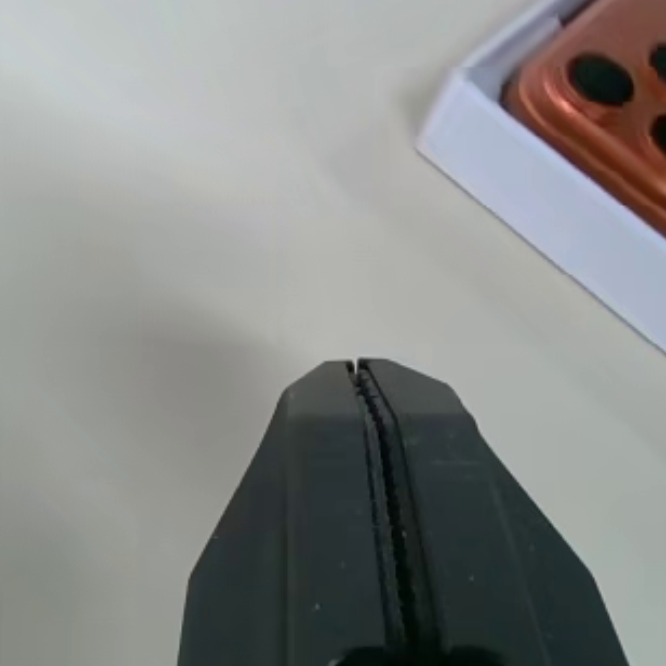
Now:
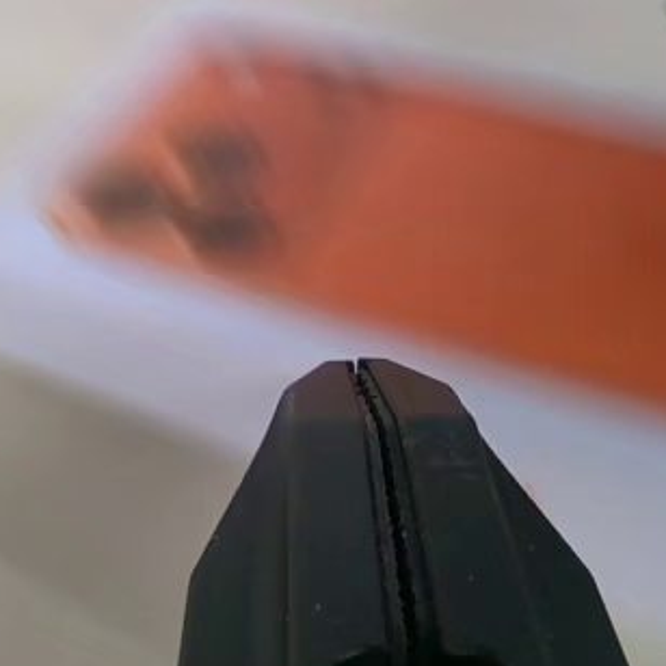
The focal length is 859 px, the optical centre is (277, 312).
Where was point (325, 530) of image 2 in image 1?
on the gripper
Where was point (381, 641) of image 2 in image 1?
on the gripper
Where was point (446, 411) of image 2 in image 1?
on the gripper
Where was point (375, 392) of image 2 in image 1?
on the gripper
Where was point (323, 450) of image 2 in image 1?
on the gripper
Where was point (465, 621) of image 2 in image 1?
on the gripper
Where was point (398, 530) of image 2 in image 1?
on the gripper
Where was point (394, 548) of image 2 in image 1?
on the gripper
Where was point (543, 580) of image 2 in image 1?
on the gripper
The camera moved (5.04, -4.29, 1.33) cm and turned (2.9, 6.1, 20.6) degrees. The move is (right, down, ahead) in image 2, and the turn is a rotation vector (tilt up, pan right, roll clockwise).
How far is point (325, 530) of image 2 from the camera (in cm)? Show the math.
Match in image 1: it moves with the camera, so can't triangulate
Depth by eye ≈ 6.5 cm
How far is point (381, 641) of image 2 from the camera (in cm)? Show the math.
Match in image 1: it moves with the camera, so can't triangulate
Depth by eye ≈ 5.7 cm
